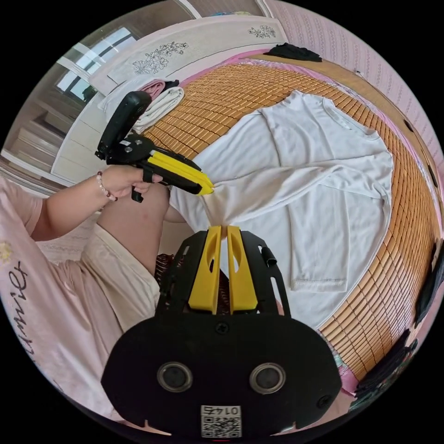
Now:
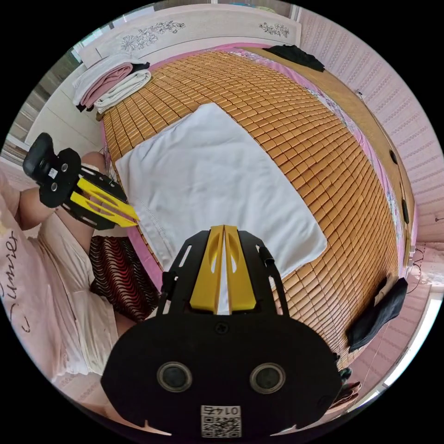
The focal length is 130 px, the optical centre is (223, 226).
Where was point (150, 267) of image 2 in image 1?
hidden
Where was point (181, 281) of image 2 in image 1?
on the gripper
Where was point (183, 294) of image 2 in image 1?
on the gripper
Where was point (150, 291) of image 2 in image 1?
hidden
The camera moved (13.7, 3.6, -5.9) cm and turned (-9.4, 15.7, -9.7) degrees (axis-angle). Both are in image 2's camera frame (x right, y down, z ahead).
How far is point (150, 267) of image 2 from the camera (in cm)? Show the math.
Same point in image 1: hidden, so can't triangulate
Estimated depth ≈ 27.1 cm
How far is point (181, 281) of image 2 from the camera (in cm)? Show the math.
Same point in image 1: it moves with the camera, so can't triangulate
Estimated depth ≈ 6.8 cm
